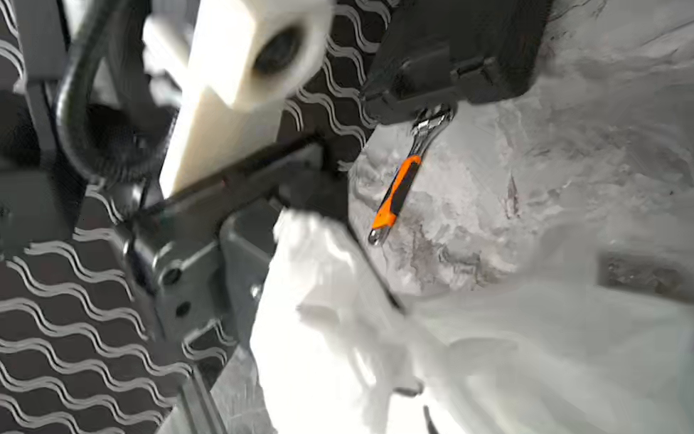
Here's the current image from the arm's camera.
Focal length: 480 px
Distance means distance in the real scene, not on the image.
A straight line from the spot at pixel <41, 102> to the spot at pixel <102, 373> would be 0.579m long.
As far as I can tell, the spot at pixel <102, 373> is 0.677m from the camera.
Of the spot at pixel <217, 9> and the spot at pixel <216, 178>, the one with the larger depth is the spot at pixel <216, 178>.
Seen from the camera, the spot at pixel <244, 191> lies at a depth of 0.181m.
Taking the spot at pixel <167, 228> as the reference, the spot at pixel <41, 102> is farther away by 0.044m.
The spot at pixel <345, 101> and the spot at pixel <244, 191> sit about 0.608m from each other.
